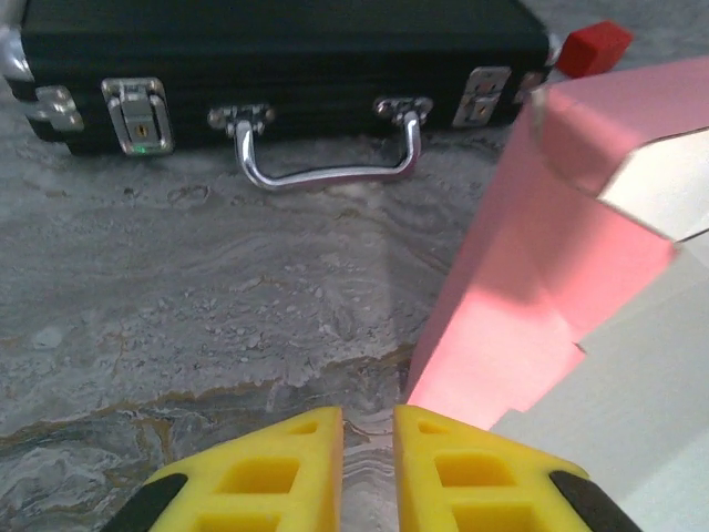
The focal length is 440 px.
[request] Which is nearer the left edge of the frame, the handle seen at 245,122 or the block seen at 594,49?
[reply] the handle
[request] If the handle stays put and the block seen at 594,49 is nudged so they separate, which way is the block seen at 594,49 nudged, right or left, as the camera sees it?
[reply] right
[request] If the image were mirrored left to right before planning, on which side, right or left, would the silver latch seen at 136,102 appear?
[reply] right
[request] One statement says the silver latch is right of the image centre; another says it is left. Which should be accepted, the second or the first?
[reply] the second
